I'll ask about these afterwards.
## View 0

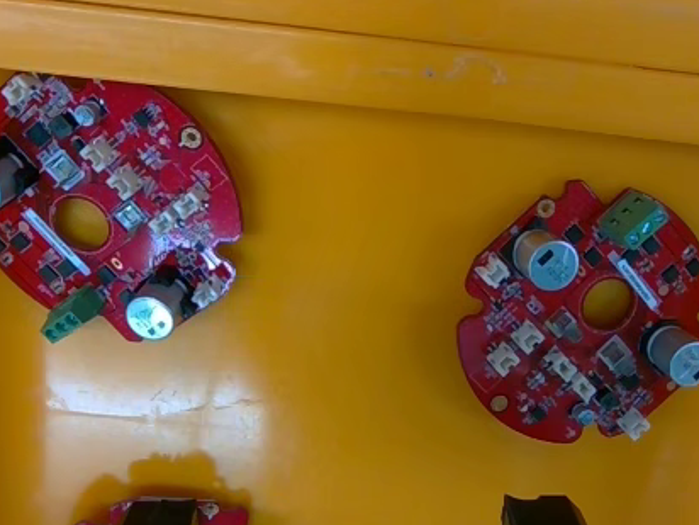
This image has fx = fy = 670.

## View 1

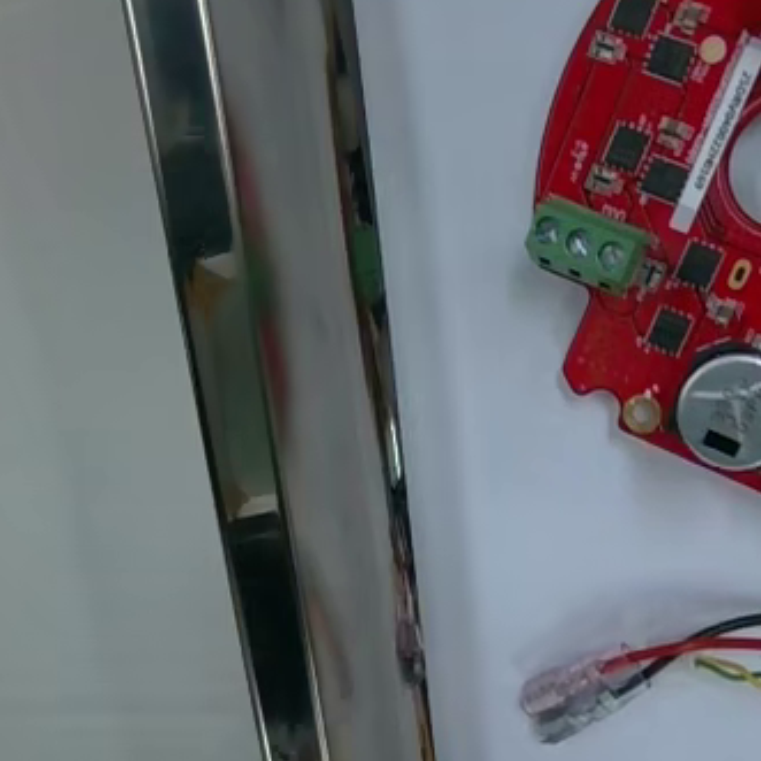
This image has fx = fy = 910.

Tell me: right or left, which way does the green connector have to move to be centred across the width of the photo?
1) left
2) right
1

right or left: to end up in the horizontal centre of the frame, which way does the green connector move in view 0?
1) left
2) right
2

